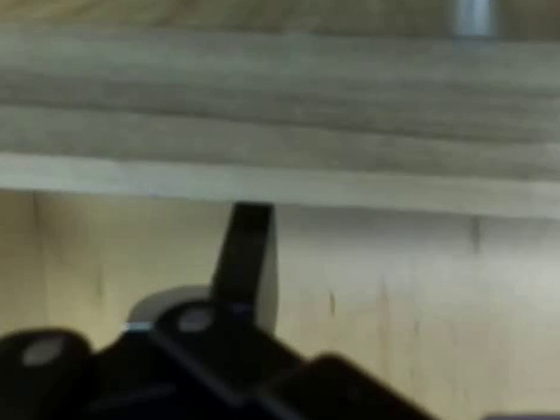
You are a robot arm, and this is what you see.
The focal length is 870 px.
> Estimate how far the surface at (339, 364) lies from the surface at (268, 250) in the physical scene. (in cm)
4.5
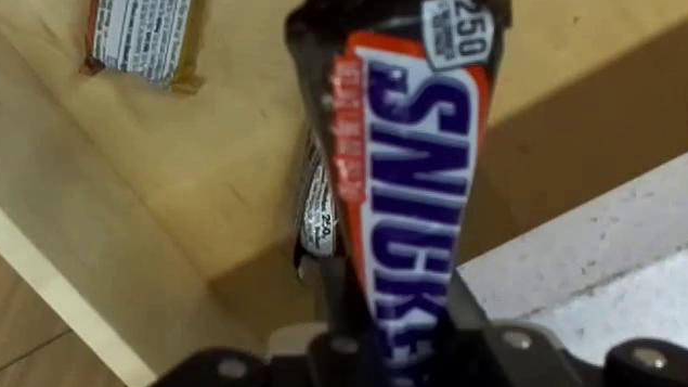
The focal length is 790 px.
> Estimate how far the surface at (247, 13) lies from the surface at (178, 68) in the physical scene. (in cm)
3.7
